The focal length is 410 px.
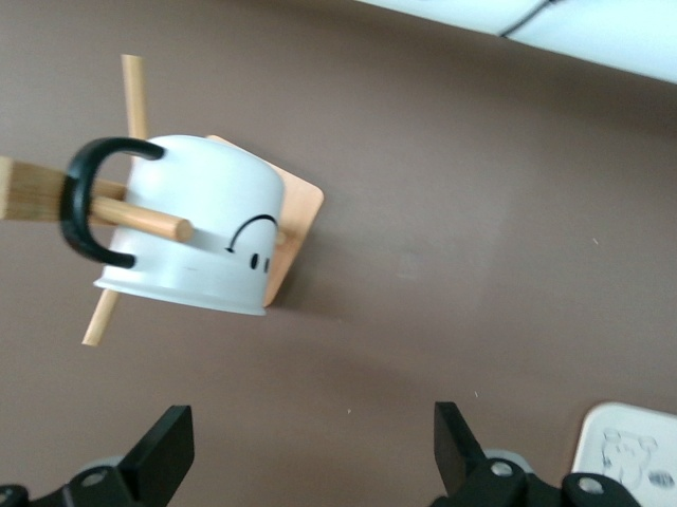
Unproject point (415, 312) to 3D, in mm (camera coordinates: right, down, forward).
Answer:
(88, 65, 491)

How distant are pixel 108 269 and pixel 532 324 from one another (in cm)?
44.6

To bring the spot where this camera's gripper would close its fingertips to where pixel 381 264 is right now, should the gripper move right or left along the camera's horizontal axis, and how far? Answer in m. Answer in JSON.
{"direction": "right", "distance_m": 0.058}

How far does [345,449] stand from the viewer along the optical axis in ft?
1.646

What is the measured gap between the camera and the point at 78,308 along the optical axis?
0.522 metres

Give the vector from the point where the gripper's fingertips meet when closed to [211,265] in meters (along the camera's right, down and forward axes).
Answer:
(-0.057, -0.058, 0.046)

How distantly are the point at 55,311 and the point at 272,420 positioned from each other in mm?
314

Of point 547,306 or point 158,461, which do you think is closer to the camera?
point 158,461

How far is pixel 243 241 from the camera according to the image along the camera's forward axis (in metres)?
0.223

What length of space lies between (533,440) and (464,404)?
92 millimetres

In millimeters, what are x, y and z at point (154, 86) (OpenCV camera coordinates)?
(-232, -214, 506)

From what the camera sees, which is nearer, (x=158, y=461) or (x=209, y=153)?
(x=158, y=461)

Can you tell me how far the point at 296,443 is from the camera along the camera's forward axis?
0.506 m

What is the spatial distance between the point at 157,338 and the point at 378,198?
32.8 cm

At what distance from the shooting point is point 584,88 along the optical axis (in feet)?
1.542

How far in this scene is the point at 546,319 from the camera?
481 mm

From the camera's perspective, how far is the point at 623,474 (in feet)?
1.566

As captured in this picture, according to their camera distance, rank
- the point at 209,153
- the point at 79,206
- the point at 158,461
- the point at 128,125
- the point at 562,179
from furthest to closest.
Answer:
the point at 128,125 > the point at 562,179 > the point at 209,153 > the point at 79,206 > the point at 158,461

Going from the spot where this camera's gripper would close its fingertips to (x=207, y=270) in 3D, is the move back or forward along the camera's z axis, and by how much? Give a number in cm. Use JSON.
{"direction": "forward", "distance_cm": 4.5}

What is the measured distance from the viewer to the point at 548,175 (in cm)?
47.6

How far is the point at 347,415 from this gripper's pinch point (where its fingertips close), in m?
0.361

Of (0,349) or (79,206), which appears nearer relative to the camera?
(79,206)

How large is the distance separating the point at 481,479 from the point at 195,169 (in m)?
0.187

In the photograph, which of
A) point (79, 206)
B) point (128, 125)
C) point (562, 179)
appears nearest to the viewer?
point (79, 206)

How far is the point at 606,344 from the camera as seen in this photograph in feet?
1.564

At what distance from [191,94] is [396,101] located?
251 millimetres

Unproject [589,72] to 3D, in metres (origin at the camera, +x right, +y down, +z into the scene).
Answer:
(0.286, -0.215, 0.469)
